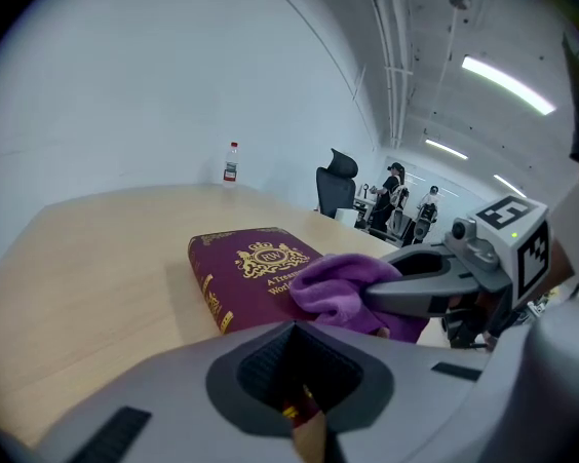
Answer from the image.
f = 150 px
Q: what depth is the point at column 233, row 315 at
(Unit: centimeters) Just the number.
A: 10.9
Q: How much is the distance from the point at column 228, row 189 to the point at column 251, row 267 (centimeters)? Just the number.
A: 70.0
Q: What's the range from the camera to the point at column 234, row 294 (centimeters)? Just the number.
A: 12.7
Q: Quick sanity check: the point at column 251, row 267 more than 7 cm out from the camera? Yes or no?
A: yes
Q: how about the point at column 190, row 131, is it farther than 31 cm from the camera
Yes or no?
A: yes
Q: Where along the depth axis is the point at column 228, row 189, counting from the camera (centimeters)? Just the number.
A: 75.7
